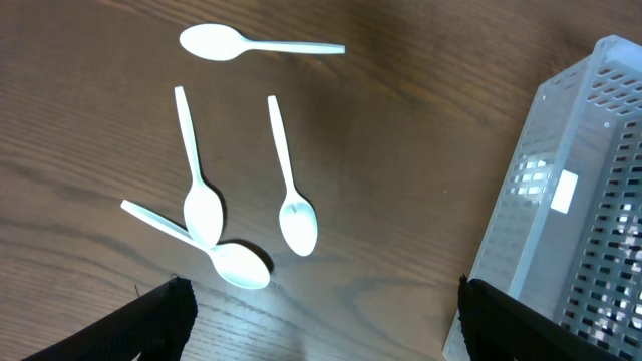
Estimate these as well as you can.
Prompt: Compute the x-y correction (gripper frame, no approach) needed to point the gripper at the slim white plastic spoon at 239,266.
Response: Shift 3.4 inches to the left and 5.9 inches down.

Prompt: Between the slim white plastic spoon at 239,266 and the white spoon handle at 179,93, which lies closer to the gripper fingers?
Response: Pretty sure it's the slim white plastic spoon.

